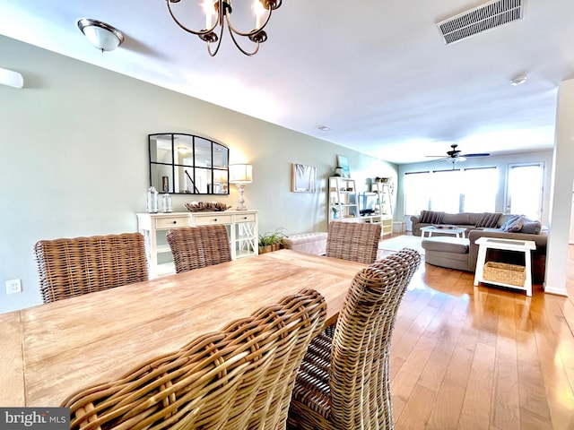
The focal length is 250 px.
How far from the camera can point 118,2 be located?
1604mm

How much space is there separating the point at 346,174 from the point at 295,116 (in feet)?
8.84

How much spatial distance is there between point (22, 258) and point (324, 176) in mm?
4842

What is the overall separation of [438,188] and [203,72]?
26.4 ft

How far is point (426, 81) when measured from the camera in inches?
106

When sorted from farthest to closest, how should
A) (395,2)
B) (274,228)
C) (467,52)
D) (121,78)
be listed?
(274,228), (121,78), (467,52), (395,2)

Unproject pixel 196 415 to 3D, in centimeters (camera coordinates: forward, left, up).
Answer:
(33, 12, -27)

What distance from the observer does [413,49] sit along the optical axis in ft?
6.93

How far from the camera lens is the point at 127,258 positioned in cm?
140

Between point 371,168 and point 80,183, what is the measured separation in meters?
6.81

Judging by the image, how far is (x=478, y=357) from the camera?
1803 millimetres

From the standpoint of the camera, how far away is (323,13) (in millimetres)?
1709

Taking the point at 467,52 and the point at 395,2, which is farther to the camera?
the point at 467,52

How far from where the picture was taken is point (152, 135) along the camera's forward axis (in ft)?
9.42

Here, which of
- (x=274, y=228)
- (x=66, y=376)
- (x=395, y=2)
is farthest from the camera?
(x=274, y=228)

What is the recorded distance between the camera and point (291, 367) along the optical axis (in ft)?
1.69

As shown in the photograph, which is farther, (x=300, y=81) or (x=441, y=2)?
(x=300, y=81)

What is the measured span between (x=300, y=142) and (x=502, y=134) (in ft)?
13.1

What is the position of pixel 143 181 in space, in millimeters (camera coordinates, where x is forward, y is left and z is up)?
(2848, 1652, 386)

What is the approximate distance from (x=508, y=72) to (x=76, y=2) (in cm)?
368

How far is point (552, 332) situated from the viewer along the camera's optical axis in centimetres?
210

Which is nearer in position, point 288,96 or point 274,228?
point 288,96

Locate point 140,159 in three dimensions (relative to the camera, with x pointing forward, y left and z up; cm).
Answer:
(281, 166, 63)
